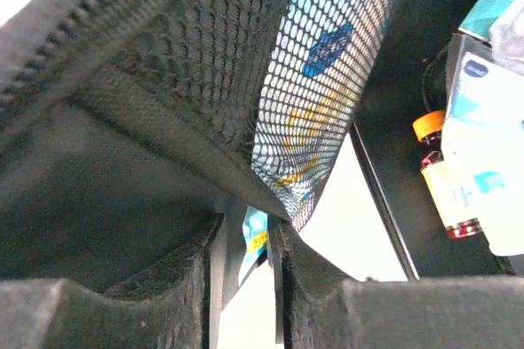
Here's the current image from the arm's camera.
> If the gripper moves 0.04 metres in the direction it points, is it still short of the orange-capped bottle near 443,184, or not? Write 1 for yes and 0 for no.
1
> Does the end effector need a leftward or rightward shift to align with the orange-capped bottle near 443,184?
Pretty sure it's right.
